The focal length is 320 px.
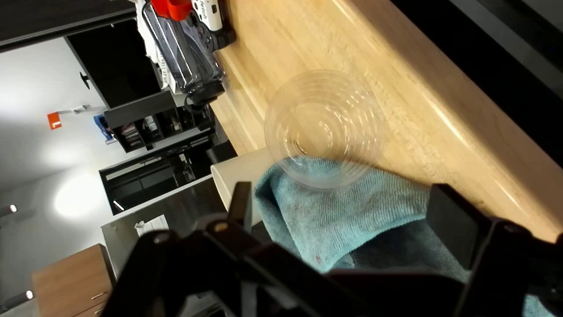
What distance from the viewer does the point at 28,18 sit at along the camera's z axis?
107.3 cm

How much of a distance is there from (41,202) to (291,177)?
5.588 metres

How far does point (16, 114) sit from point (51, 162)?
0.948 m

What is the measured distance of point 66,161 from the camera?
4.837 metres

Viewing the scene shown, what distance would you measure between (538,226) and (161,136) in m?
5.378

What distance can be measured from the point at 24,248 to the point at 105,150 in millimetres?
1684

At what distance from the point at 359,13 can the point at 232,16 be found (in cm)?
28.4

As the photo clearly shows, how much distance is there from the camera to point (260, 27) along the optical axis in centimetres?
40.3

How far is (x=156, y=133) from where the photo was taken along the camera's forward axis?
16.686ft

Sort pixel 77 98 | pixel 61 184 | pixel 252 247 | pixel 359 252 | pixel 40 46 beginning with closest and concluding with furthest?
pixel 252 247 → pixel 359 252 → pixel 40 46 → pixel 77 98 → pixel 61 184

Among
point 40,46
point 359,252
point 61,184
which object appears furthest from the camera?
point 61,184

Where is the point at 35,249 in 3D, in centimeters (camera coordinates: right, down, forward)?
(-329.1, 121.5, 430.9)

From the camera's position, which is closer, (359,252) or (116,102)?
(359,252)

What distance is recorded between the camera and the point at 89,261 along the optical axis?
2.161 metres

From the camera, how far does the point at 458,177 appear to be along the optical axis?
21.8 cm

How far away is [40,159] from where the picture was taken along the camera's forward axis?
4571 millimetres

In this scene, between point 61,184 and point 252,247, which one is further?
point 61,184

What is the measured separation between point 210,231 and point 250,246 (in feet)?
0.061

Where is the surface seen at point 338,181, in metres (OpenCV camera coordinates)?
(0.054, 0.022, 0.307)

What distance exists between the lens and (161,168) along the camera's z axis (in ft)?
17.744

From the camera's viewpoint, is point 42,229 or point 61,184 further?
point 61,184

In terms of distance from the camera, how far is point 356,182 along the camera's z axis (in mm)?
292

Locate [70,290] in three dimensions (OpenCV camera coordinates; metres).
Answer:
(-1.317, 0.824, 2.008)
